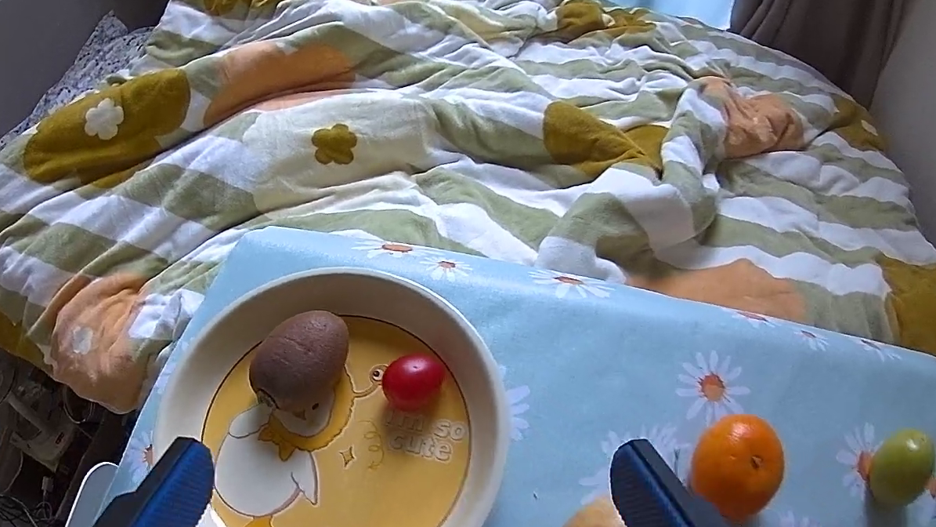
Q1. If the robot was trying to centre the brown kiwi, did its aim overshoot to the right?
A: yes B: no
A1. A

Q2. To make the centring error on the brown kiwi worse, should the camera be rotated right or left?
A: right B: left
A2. A

